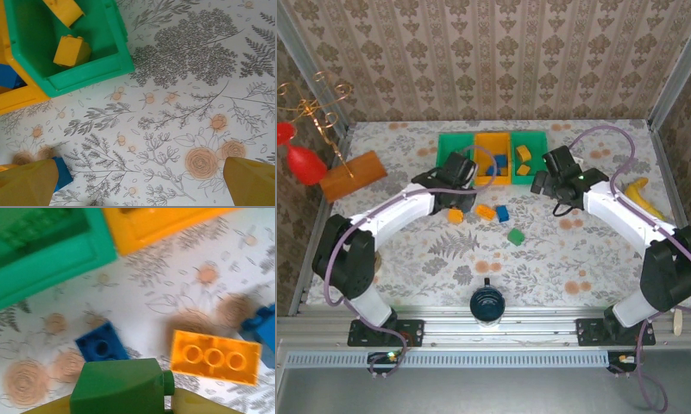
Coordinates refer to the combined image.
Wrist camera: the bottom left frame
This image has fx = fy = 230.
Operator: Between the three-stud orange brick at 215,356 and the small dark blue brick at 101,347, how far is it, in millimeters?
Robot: 87 millimeters
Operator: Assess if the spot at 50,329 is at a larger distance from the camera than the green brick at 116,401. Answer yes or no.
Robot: yes
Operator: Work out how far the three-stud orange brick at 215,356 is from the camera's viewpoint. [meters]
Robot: 0.179 meters
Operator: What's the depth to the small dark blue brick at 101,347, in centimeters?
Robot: 18.0 centimeters
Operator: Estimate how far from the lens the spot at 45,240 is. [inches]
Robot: 8.1 inches
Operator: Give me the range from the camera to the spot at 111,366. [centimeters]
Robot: 9.4 centimeters
